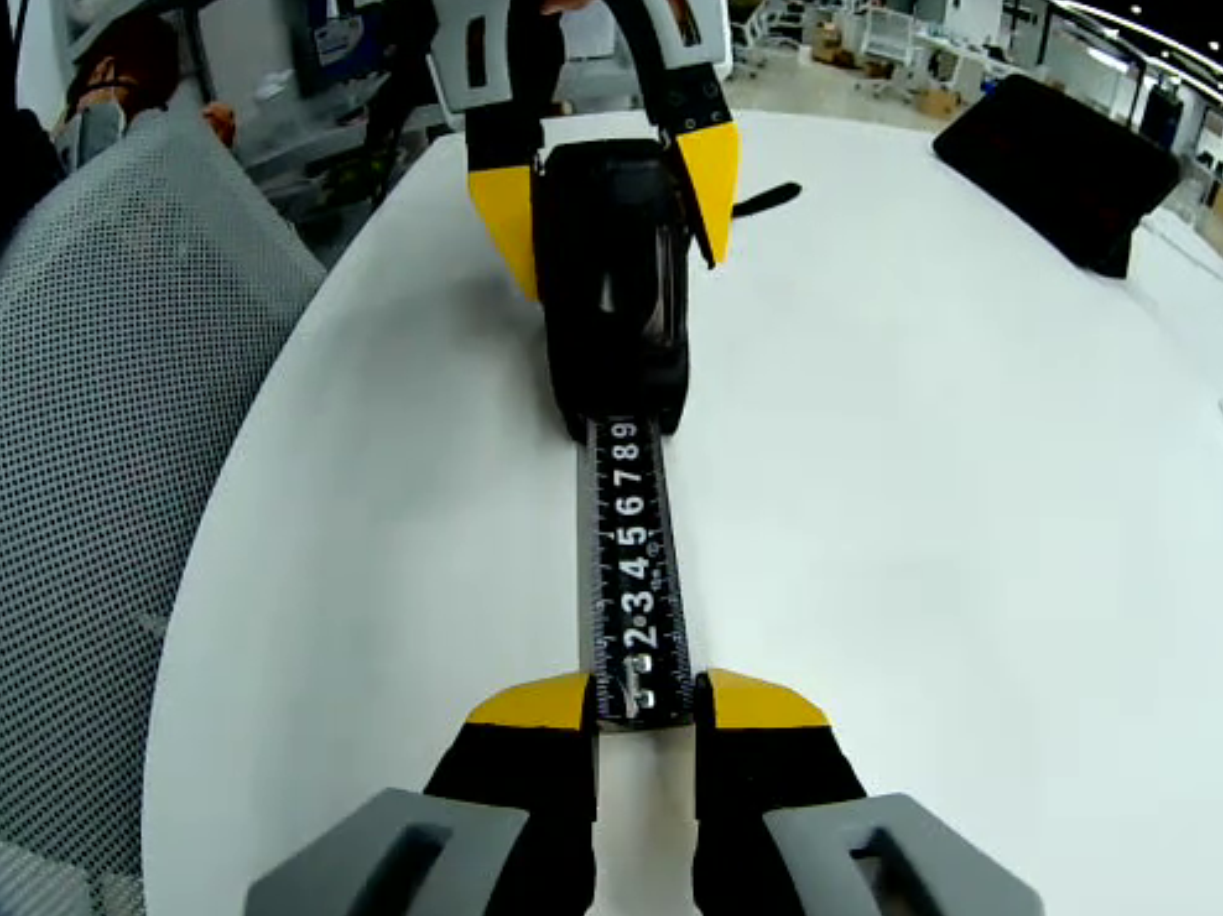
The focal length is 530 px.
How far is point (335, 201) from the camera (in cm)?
119.1
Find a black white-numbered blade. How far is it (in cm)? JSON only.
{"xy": [635, 597], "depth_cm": 13.0}
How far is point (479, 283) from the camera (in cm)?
25.2
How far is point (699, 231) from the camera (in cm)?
16.5
